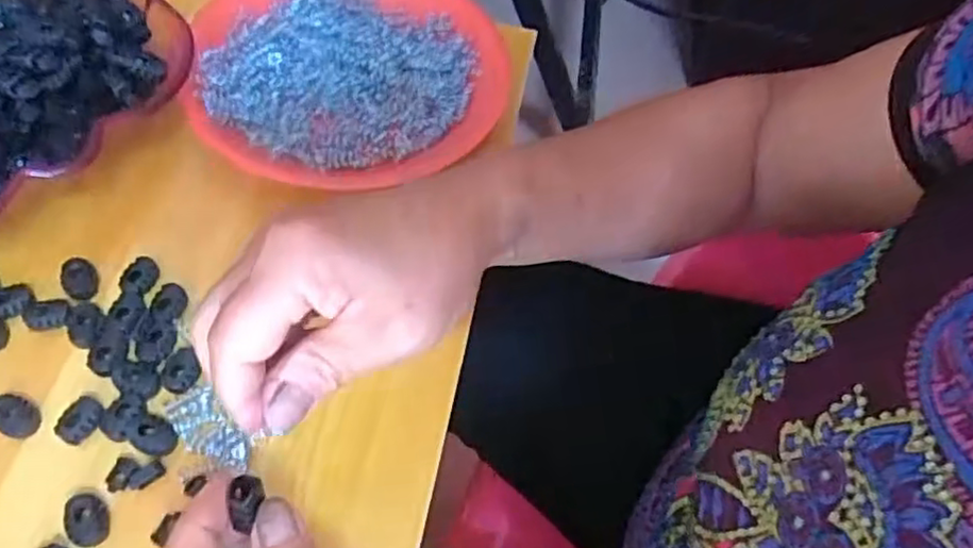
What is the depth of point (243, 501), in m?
0.25
